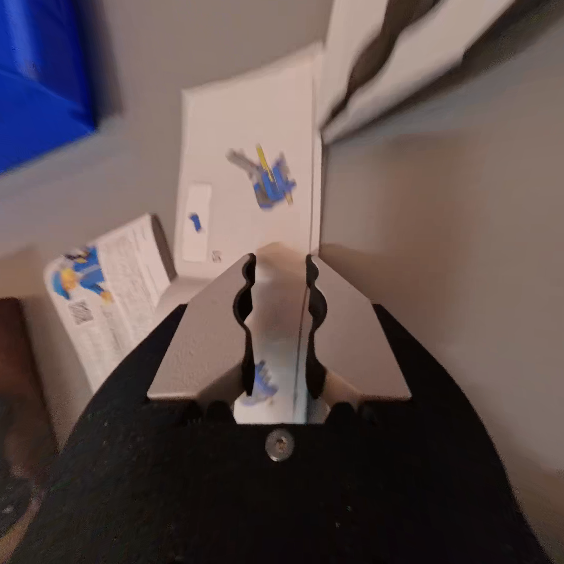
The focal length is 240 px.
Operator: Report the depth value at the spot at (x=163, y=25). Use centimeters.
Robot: About 17.8 cm from the camera.
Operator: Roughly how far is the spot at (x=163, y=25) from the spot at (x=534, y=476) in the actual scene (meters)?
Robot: Around 0.383 m, point to point.
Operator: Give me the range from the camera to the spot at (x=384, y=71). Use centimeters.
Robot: That's 10.2 cm.
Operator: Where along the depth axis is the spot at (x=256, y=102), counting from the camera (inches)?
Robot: That's 6.4 in.
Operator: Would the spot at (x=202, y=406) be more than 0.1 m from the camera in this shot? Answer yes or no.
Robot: No.
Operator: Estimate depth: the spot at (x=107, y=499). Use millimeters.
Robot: I'd estimate 43 mm.
